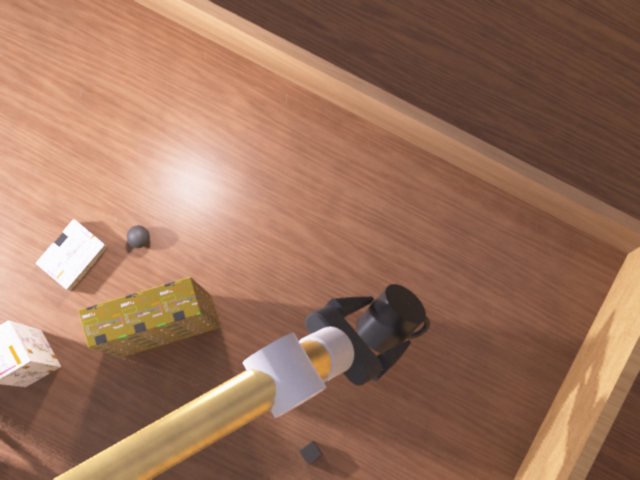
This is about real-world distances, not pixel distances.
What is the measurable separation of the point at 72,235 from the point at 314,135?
1.481 feet

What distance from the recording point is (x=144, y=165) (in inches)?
89.64

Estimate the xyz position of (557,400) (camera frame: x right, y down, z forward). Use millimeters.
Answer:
(394, 266, 2161)

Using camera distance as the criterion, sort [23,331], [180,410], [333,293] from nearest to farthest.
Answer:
[180,410] < [23,331] < [333,293]

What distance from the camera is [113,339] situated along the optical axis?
6.396 feet

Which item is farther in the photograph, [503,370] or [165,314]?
[503,370]

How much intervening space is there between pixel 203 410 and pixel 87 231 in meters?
0.634

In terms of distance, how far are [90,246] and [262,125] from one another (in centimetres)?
36.4

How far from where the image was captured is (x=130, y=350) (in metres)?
2.164

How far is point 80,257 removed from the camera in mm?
2222

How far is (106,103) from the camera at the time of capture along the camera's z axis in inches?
90.32

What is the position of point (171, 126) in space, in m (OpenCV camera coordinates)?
(-0.260, -0.199, 2.285)

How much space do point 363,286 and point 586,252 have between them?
0.387 metres

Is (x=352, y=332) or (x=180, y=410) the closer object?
(x=180, y=410)

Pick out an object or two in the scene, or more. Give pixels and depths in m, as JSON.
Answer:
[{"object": "box", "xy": [72, 255], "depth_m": 2.223}]

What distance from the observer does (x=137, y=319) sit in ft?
6.407

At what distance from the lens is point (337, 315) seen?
1.890 m

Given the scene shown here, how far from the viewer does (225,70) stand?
90.42 inches
